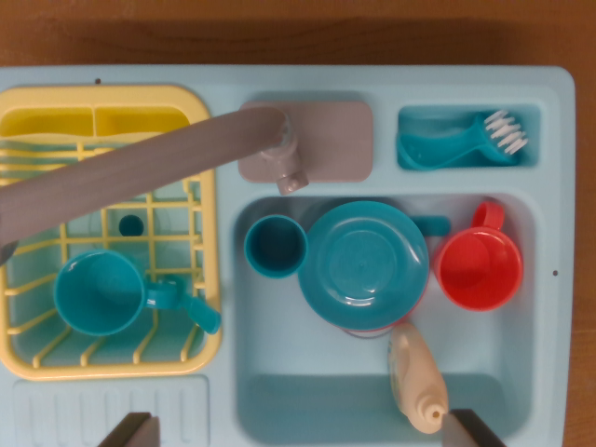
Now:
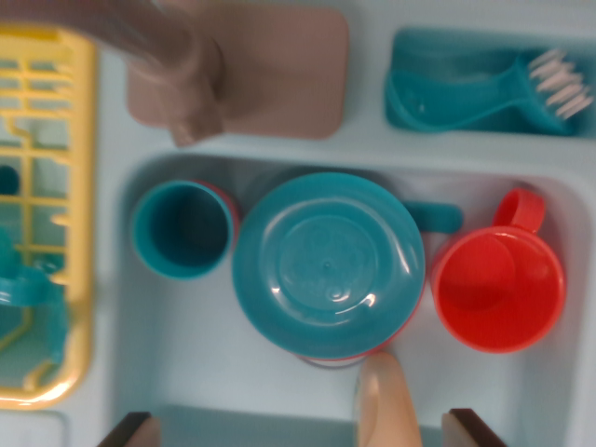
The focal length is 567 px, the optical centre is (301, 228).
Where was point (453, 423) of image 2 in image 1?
on the gripper
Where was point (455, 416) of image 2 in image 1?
on the gripper
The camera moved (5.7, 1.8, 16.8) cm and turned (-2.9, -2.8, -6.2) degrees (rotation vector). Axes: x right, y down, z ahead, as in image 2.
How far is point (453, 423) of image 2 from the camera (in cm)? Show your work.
Match in image 1: it moves with the camera, so can't triangulate
Depth by eye ≈ 13.6 cm
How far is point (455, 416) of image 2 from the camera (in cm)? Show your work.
Match in image 1: it moves with the camera, so can't triangulate
Depth by eye ≈ 14.0 cm
